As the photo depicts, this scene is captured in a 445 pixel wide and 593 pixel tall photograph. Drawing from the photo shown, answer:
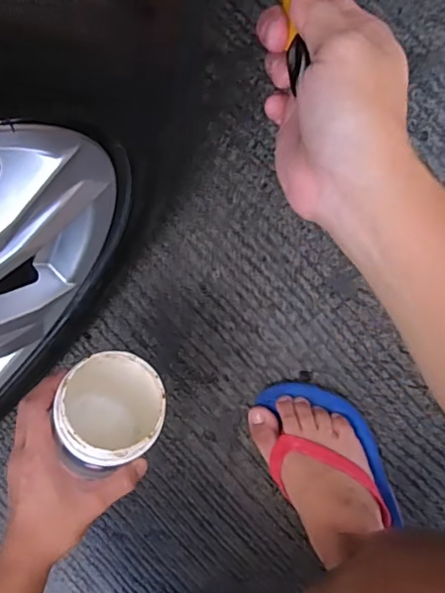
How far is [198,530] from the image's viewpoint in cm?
70.7

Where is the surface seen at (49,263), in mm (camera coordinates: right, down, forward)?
(-176, -32, 542)

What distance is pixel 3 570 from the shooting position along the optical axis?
0.421 meters

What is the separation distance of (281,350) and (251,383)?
2.20 inches

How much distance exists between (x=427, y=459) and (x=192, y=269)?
1.161ft

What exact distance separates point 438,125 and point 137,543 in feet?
2.055

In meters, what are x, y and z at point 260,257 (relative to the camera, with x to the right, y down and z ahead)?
(0.041, -0.043, 0.673)

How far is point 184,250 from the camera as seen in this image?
2.245 feet

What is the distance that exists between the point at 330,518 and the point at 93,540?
33.6 cm

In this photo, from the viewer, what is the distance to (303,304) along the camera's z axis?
66.4cm

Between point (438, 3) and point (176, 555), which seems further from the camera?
point (176, 555)

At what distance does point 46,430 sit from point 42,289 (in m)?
0.146

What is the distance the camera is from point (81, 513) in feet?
1.482

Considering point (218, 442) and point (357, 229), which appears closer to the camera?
point (357, 229)

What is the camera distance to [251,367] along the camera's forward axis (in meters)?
0.686

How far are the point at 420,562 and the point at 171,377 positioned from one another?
0.442m

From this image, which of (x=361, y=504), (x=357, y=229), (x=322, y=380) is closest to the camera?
(x=357, y=229)

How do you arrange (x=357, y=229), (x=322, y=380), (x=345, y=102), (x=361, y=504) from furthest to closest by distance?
(x=322, y=380) → (x=361, y=504) → (x=357, y=229) → (x=345, y=102)

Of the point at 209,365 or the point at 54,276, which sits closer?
the point at 54,276

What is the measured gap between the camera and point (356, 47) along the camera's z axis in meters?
0.291

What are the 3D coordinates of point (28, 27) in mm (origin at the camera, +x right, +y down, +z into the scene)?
(-90, -123, 256)

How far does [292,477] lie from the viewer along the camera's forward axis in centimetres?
63.2

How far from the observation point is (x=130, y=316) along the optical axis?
69.8cm
